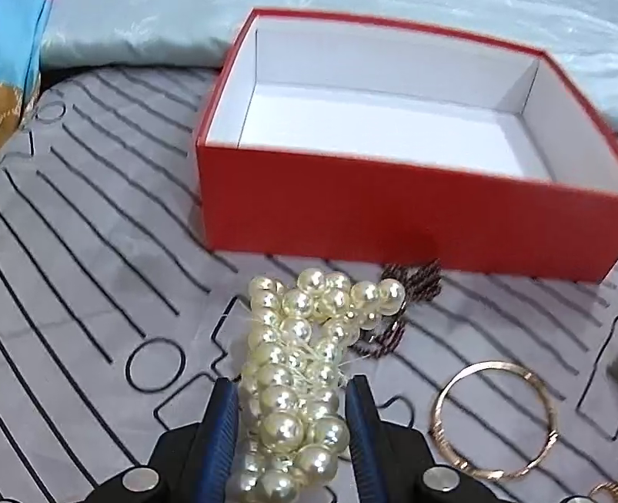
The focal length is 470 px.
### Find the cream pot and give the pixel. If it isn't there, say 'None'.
None

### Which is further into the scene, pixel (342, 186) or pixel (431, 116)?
Depth comparison of pixel (342, 186) and pixel (431, 116): the farther is pixel (431, 116).

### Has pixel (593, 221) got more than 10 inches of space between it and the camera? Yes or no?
No

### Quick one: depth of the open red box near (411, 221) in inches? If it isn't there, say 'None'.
In camera coordinates, the open red box near (411, 221) has a depth of 8.4 inches.

